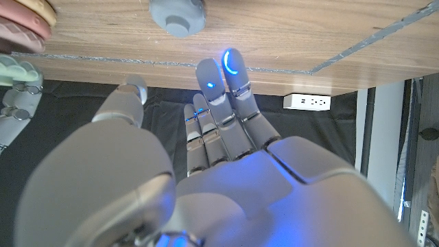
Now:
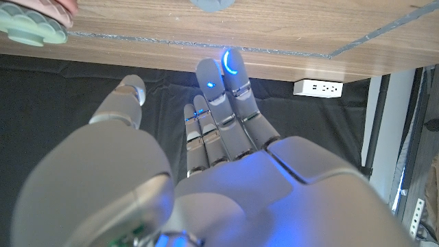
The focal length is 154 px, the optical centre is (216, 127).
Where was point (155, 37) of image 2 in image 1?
[139, 58]
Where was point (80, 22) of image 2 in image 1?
[66, 47]
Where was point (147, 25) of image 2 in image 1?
[129, 48]
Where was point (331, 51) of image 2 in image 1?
[311, 68]
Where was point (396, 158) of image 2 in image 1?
[395, 169]
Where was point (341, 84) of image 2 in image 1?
[329, 98]
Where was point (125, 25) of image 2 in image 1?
[109, 49]
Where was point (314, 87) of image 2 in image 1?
[303, 101]
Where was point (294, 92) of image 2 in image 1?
[284, 106]
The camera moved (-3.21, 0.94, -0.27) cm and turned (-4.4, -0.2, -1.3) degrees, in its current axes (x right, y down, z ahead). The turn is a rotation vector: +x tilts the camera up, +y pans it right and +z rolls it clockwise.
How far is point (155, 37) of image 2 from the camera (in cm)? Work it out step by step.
Same point in image 1: (139, 58)
Lens distortion: small, but non-square pixels can throw off triangulation
Estimated depth ≈ 32.1 cm
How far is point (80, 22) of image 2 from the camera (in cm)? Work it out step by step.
Same point in image 1: (66, 47)
Lens distortion: small, but non-square pixels can throw off triangulation
Estimated depth ≈ 29.1 cm
